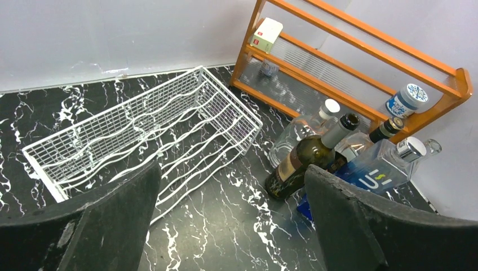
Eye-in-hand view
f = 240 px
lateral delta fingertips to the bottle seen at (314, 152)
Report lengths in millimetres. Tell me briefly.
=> Maybe 147 millimetres to the right.
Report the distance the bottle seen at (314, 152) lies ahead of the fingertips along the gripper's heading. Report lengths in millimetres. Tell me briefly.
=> The bottle seen at (314, 152): 182 millimetres.
